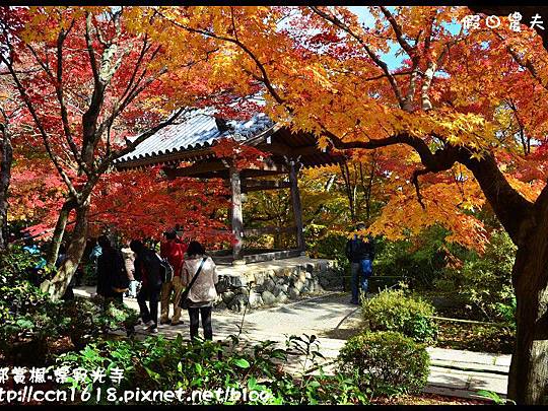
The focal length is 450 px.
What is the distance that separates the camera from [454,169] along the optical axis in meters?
7.70

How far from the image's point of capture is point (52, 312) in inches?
207

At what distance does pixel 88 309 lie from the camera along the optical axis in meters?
5.37

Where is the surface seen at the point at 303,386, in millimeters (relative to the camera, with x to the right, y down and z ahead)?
(244, 1475, 3683)

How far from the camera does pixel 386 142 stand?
218 inches

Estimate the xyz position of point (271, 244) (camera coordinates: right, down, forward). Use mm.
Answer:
(-104, 1545, 18047)

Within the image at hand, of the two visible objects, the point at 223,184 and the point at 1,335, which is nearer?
the point at 1,335

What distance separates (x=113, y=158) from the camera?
6404 millimetres

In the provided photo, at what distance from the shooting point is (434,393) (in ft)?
16.4

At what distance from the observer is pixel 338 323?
347 inches

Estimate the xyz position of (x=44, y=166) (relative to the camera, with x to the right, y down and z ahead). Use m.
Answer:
(-6.85, -1.15, 13.34)

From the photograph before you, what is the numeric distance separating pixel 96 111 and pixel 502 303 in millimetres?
7415

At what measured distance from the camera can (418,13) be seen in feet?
21.3

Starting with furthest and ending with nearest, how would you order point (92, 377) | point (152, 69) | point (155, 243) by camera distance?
point (155, 243), point (152, 69), point (92, 377)

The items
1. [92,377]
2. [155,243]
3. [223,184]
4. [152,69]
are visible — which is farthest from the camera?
[155,243]

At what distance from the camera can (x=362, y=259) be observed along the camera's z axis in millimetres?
10650

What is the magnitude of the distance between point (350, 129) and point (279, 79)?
116 cm

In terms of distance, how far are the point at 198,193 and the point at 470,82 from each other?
6.88 meters

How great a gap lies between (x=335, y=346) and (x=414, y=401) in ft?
7.26

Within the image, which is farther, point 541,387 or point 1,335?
point 1,335

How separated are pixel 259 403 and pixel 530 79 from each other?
7.21m

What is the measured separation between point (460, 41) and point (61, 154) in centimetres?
1043

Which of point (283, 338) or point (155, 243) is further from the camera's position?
point (155, 243)
